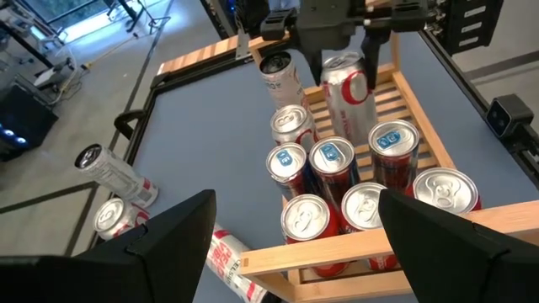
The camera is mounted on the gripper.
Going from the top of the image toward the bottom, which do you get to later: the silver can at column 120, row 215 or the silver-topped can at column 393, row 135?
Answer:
The silver can
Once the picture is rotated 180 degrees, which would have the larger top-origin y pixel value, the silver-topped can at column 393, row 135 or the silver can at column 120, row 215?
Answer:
The silver-topped can
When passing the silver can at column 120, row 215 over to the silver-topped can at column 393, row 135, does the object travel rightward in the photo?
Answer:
Yes
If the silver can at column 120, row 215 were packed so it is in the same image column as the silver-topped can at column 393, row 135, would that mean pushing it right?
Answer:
Yes
